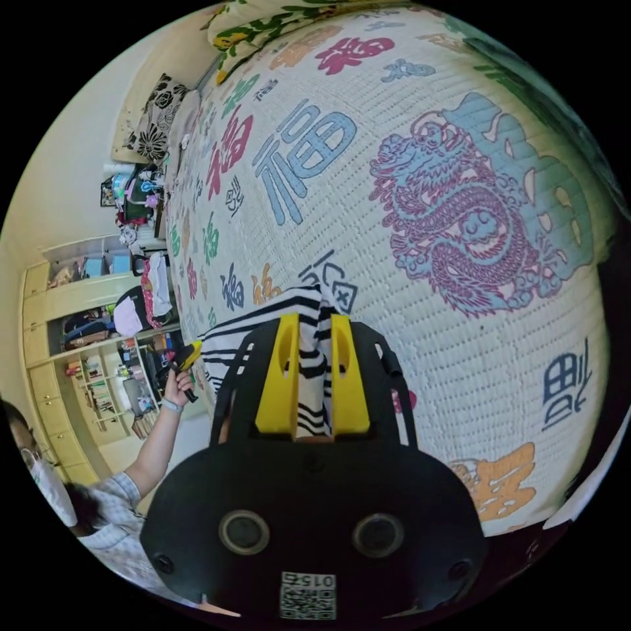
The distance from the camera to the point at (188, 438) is 186.2 centimeters.
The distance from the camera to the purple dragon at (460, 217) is 8.3 centimeters.
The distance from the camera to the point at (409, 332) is 12.1 centimeters.
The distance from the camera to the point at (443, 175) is 8.1 centimeters.
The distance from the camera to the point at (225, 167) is 24.0 centimeters.
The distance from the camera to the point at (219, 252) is 28.4 centimeters.
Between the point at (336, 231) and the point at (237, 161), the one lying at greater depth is the point at (237, 161).
